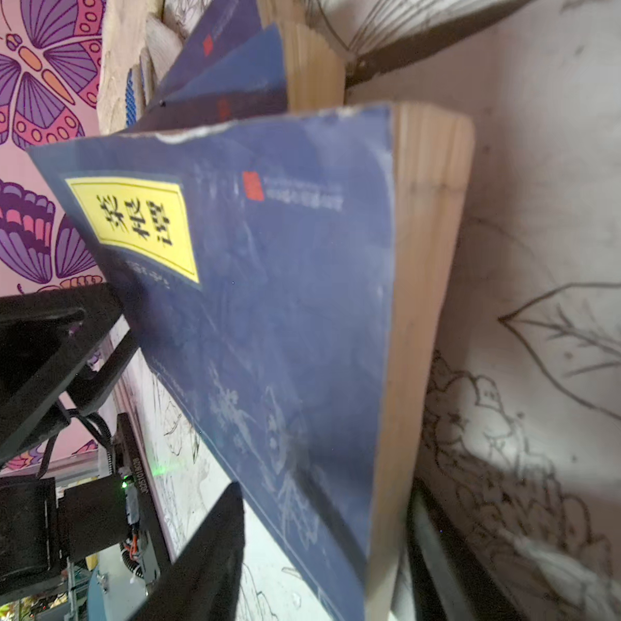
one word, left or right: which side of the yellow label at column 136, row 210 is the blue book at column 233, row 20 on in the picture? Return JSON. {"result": "right"}
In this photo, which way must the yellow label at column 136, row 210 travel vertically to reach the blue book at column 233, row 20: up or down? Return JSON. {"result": "up"}
